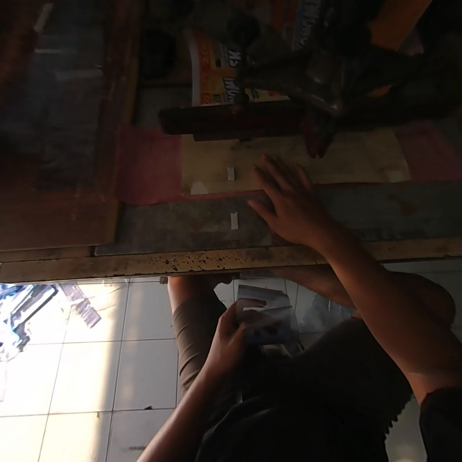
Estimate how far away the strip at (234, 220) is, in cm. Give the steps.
Edges: (234, 212), (235, 229)
Physical span ≈ 3.0 cm
Span in pixels = √((235 − 234)² + (229 − 212)²) = 17 px
Focal length ≈ 210 px
Depth = focal length × physical span / span in pixels = 210 × 3.0 / 17 = 37.1 cm
